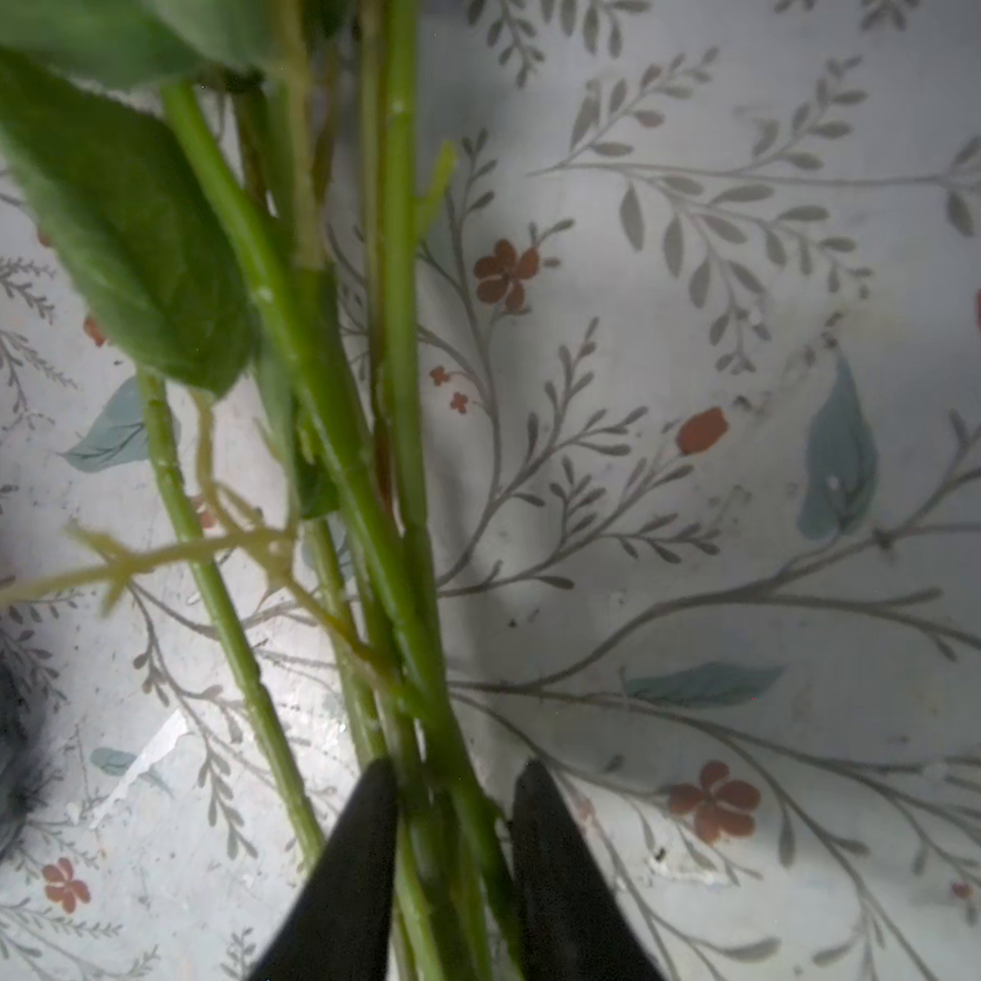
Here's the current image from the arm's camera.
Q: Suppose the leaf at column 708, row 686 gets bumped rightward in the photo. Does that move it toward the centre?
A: no
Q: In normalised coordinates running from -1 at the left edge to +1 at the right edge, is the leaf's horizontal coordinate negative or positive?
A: positive
